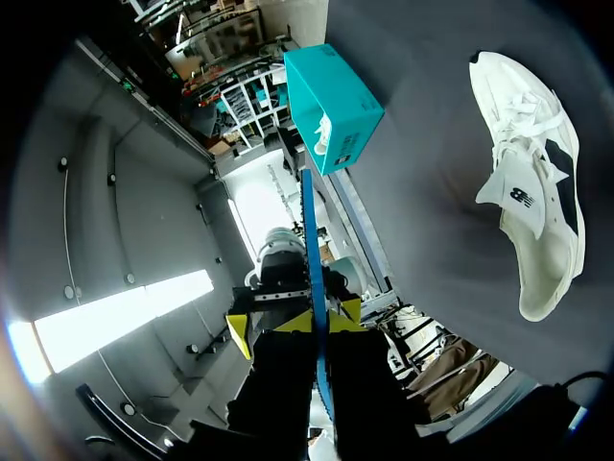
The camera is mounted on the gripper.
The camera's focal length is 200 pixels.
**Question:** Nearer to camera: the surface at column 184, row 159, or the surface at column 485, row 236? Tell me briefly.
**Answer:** Pretty sure it's the surface at column 485, row 236.

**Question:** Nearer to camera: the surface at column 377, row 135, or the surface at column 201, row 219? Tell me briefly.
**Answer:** Pretty sure it's the surface at column 377, row 135.

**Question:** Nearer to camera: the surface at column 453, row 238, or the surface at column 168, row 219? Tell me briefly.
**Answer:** Pretty sure it's the surface at column 453, row 238.

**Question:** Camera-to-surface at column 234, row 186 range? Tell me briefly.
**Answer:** Close to 15.6 feet.

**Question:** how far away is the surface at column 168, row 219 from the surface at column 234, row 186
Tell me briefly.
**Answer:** ~6.9 feet

